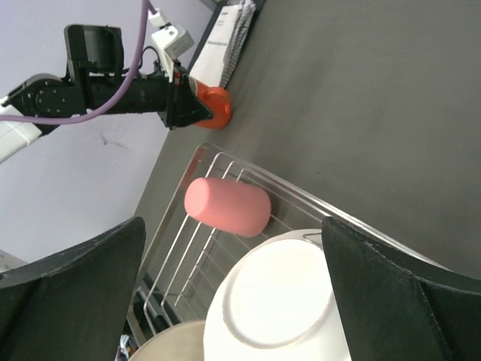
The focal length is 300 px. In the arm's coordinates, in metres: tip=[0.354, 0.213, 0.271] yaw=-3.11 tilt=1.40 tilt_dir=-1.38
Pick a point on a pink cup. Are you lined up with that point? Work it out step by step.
Pink cup: pixel (234, 207)
Spot straight below the gripper: (393, 278)
Offset right in the picture ≈ -0.148 m
Offset up in the picture ≈ 0.097 m
Picture right, in the arm's axes = (cos(yaw), sin(yaw)) = (cos(-3.11), sin(-3.11)) = (-1.000, -0.032)
Picture up, in the arm's axes = (-sin(yaw), cos(yaw)) = (0.032, -1.000)
Move = offset right · picture right + offset up · picture up = -0.148 · (-1.000, -0.032) + 0.097 · (0.032, -1.000) = (0.151, -0.092) m
New position = tip + move = (0.354, 0.213) + (0.151, -0.092) = (0.505, 0.121) m
Length of the move = √(0.151² + (-0.092)²) = 0.177 m
Lined up (within 0.02 m)? 0.177 ≥ 0.02, so no
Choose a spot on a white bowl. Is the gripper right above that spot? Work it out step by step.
White bowl: pixel (273, 310)
Spot straight below the gripper: (393, 278)
Offset right in the picture ≈ -0.071 m
Offset up in the picture ≈ -0.033 m
Picture right, in the arm's axes = (cos(yaw), sin(yaw)) = (cos(-3.11), sin(-3.11)) = (-1.000, -0.032)
Picture up, in the arm's axes = (-sin(yaw), cos(yaw)) = (0.032, -1.000)
Move = offset right · picture right + offset up · picture up = -0.071 · (-1.000, -0.032) + (-0.033) · (0.032, -1.000) = (0.070, 0.035) m
New position = tip + move = (0.354, 0.213) + (0.070, 0.035) = (0.424, 0.248) m
Length of the move = √(0.070² + 0.035²) = 0.078 m
Lined up (within 0.02 m)? 0.078 ≥ 0.02, so no
